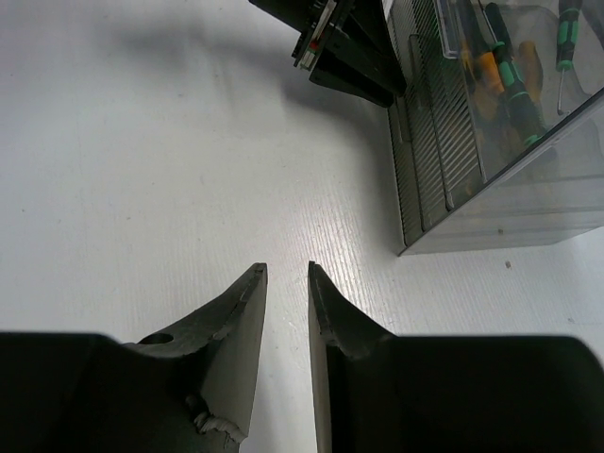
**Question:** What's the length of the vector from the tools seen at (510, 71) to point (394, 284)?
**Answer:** 7.8 inches

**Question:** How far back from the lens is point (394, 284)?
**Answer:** 13.5 inches

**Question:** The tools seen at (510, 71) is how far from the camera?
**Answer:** 7.9 inches

